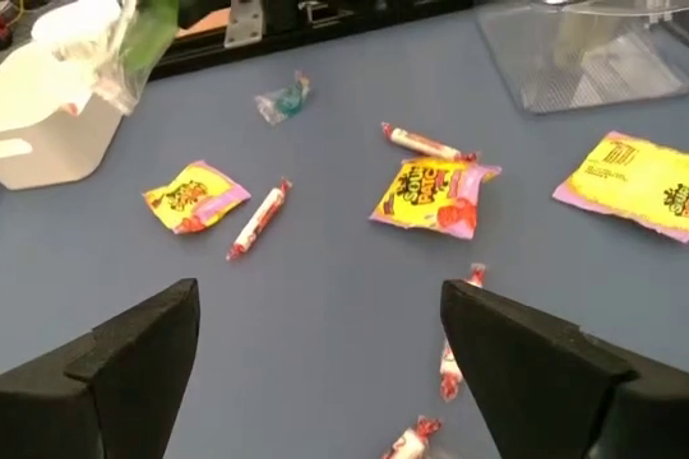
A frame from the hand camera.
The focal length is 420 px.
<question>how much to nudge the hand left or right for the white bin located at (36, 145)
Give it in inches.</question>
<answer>Something like 10 in to the left.</answer>
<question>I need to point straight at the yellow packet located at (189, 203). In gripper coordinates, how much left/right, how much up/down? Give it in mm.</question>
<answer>To center the yellow packet located at (189, 203) on the tool axis, the gripper moves 97 mm to the left and 46 mm down.</answer>
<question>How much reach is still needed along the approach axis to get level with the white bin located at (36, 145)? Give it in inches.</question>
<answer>That'd be 13 in.</answer>
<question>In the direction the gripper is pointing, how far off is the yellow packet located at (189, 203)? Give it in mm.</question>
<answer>The yellow packet located at (189, 203) is 262 mm ahead.</answer>
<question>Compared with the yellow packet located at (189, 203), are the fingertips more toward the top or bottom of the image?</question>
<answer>The fingertips are nearer the bottom of the image than the yellow packet located at (189, 203).</answer>
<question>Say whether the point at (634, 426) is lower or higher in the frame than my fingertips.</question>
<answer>The point at (634, 426) is lower in the frame.</answer>
